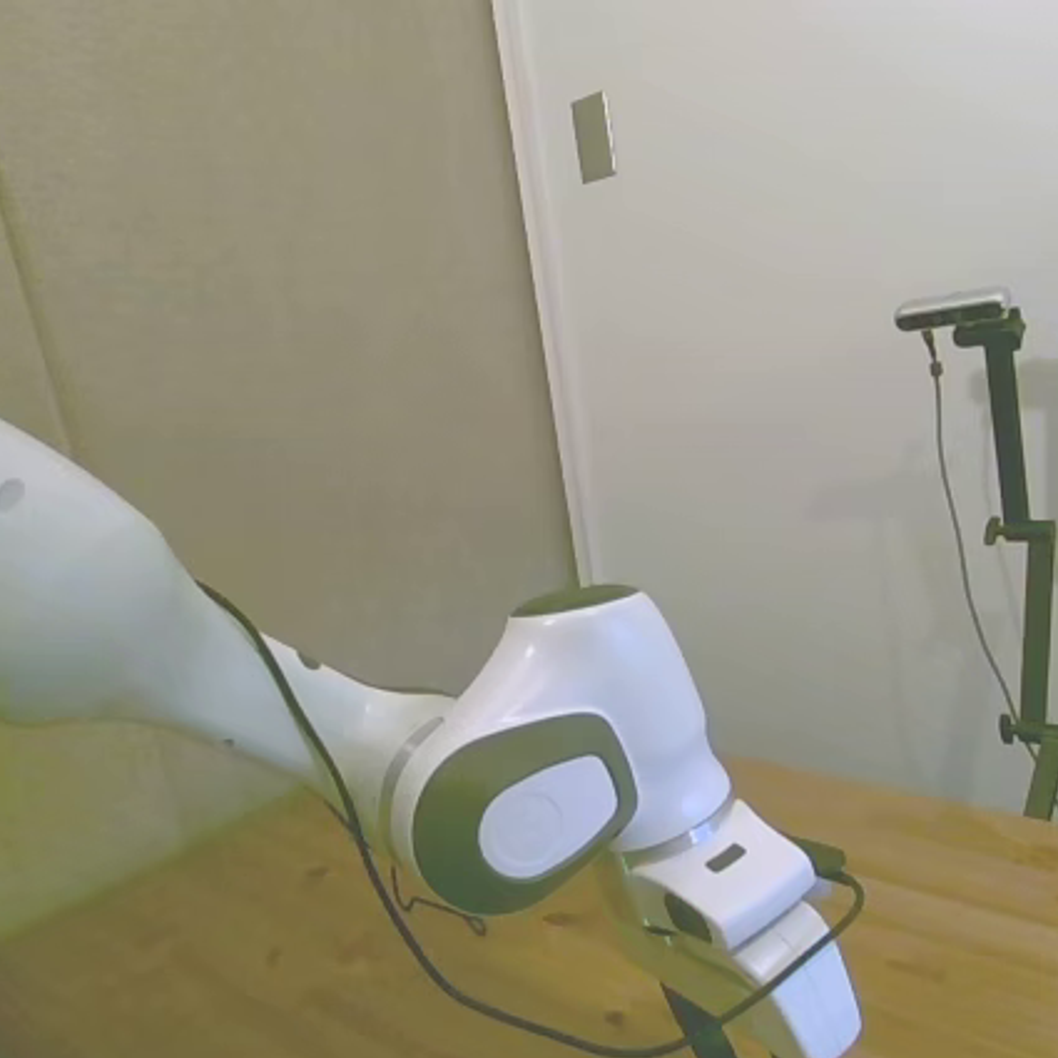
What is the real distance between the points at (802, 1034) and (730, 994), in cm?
5.9
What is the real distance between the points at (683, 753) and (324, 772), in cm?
19.3
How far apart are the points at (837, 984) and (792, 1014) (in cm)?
2.9
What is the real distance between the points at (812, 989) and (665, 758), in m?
0.130
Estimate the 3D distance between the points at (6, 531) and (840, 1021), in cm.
41.5
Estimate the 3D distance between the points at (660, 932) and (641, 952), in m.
0.082
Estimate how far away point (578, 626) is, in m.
0.476
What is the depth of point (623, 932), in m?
0.612
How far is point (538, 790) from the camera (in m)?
0.443
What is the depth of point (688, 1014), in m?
0.599
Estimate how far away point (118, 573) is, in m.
0.369
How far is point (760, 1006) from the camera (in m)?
0.492
